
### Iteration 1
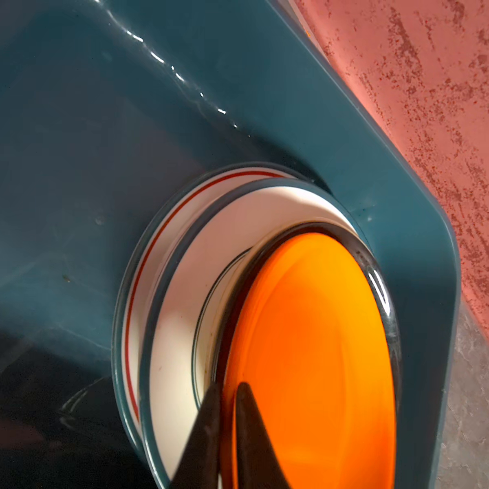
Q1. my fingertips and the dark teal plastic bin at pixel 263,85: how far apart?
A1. Distance from the claw tips to the dark teal plastic bin at pixel 263,85 is estimated at 0.163 m.


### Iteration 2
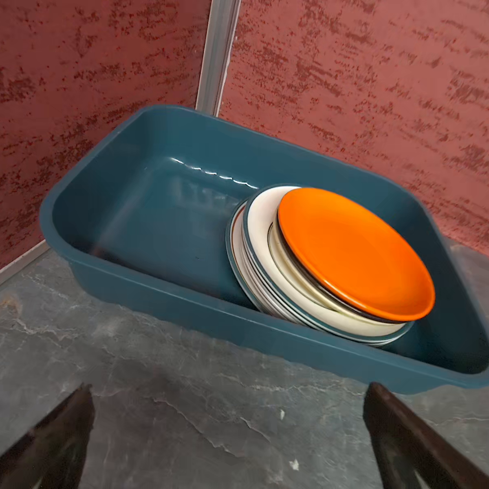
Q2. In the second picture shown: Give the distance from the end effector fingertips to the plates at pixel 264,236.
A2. Distance from the claw tips to the plates at pixel 264,236 is estimated at 0.173 m.

